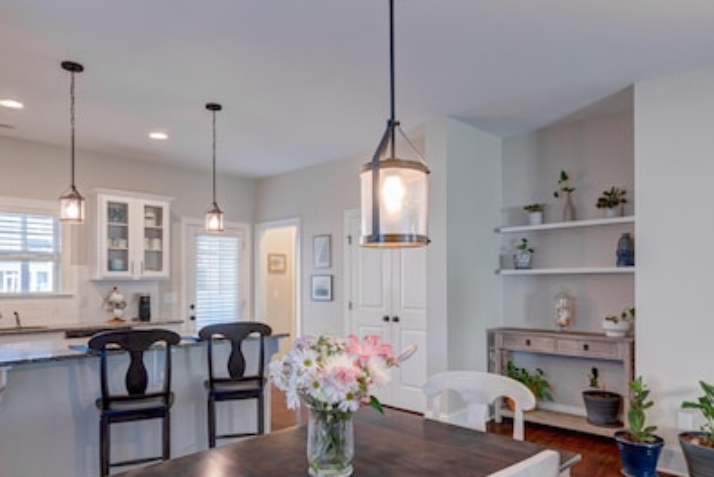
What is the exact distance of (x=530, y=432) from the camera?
4403 millimetres

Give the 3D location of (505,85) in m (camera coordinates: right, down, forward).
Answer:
(1.09, -1.10, 3.86)

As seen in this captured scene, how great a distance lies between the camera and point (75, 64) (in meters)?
3.44

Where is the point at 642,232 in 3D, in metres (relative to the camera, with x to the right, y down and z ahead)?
(2.04, -0.03, 3.68)

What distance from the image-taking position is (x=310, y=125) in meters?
4.76

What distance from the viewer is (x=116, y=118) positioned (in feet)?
14.9

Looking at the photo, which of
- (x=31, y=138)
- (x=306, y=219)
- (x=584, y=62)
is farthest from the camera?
(x=306, y=219)

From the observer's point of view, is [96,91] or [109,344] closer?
[109,344]

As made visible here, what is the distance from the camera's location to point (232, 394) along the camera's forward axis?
336 cm

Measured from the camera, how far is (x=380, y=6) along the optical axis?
9.06ft

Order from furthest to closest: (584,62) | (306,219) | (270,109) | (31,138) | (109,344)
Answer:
(306,219)
(31,138)
(270,109)
(584,62)
(109,344)

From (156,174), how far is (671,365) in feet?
18.0

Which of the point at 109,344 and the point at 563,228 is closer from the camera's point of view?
the point at 109,344

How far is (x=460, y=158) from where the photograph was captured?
4674 mm

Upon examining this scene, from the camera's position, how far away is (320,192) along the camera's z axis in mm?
6211

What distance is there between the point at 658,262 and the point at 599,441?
1.61 m

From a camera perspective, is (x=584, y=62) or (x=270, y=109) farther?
(x=270, y=109)

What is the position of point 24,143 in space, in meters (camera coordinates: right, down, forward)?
(-3.27, -0.91, 5.17)

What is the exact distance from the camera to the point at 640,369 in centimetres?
363

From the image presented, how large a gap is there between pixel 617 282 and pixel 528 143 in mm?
1554

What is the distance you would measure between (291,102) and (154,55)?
44.4 inches

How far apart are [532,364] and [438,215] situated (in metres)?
1.71

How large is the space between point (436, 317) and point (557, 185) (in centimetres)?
169
